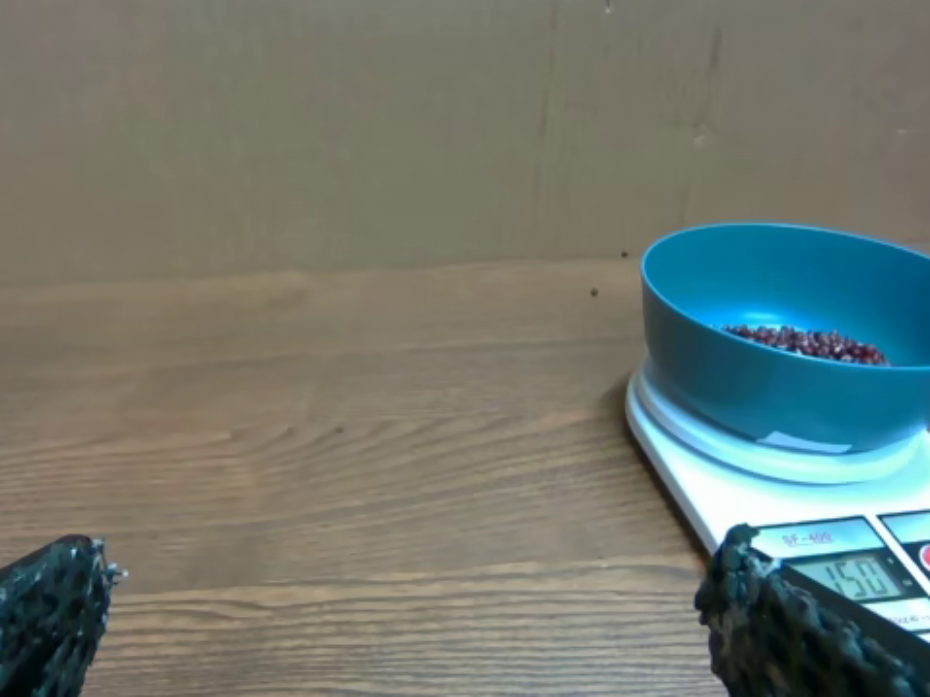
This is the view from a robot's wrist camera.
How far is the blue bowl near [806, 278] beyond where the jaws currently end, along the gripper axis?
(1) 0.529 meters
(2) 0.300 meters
(2)
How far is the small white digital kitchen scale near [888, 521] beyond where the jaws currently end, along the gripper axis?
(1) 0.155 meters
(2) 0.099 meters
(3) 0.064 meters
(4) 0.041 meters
(1)
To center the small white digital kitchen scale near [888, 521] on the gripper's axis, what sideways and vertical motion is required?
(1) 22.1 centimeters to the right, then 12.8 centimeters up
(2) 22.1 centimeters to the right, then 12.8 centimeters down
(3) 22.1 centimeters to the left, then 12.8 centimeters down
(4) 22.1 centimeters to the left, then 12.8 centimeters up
(2)
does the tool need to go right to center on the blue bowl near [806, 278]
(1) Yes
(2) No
(1)
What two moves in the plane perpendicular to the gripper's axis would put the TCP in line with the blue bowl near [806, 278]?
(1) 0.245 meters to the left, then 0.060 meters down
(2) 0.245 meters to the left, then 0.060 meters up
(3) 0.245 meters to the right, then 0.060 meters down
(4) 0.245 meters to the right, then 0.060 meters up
(3)
